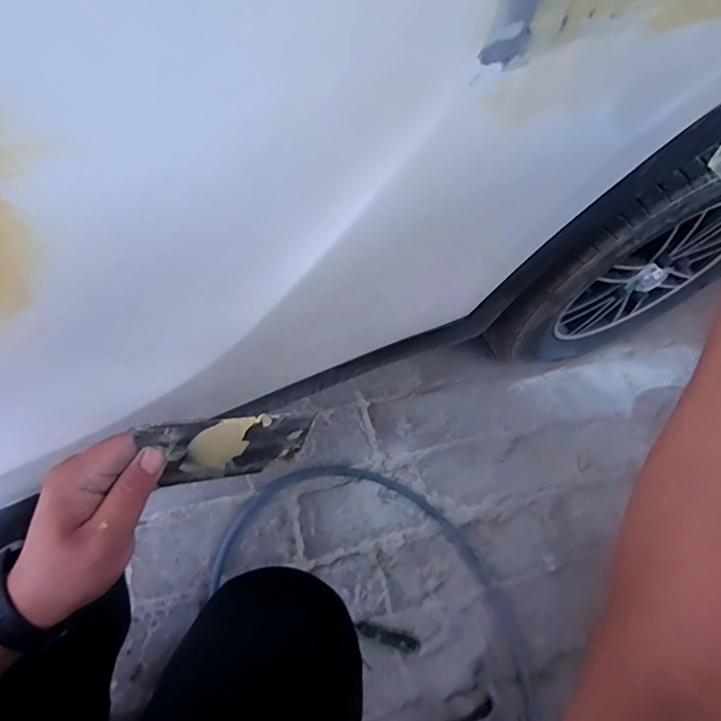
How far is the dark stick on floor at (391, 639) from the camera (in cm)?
81.9
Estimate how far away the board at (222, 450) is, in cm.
38.4
